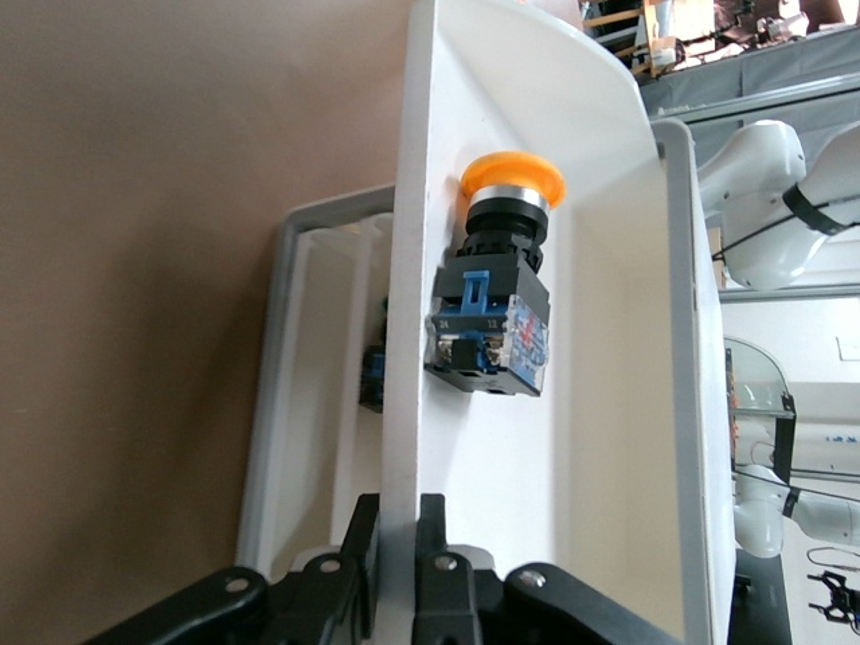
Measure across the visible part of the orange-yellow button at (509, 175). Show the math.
True span ≈ 4.1 cm
Endpoints: (464, 171), (565, 182)
Span in pixels = √((565 - 464)² + (182 - 171)²) = 102 px
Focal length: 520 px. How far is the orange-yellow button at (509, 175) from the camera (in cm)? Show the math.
Distance = focal length × true span / span in pixels = 520 × 4.1 / 102 = 20.9 cm
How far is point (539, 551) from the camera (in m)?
0.25
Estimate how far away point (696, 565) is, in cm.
21.4
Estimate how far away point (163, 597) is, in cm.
31.2
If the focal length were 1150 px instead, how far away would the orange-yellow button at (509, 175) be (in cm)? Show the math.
Distance = focal length × true span / span in pixels = 1150 × 4.1 / 102 = 46.2 cm
